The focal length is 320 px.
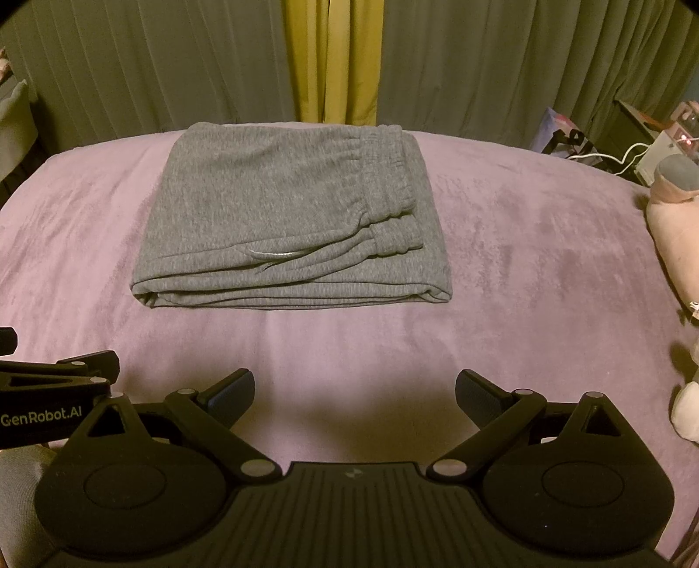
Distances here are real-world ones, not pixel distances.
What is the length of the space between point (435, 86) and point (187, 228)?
1.102m

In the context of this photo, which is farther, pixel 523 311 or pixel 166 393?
pixel 523 311

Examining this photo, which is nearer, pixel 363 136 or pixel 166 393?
pixel 166 393

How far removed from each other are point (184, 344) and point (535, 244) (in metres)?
0.427

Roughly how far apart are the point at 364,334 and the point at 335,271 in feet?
0.218

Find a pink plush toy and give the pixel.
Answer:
(674,236)

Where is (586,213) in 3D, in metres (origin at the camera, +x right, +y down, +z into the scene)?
(0.379, -0.129, 0.400)

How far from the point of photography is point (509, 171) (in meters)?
0.438

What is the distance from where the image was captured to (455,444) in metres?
0.258

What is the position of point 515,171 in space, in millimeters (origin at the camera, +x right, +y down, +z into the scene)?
(267, -196, 440)

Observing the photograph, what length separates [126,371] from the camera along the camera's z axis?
26.9 cm

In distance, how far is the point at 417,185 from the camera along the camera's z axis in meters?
0.354

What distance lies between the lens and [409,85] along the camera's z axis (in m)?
0.992

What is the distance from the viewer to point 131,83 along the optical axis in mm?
860

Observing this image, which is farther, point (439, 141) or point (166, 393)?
point (439, 141)

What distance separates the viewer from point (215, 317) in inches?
12.11

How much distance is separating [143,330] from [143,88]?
48.08 inches

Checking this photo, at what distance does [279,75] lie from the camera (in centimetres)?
93.6
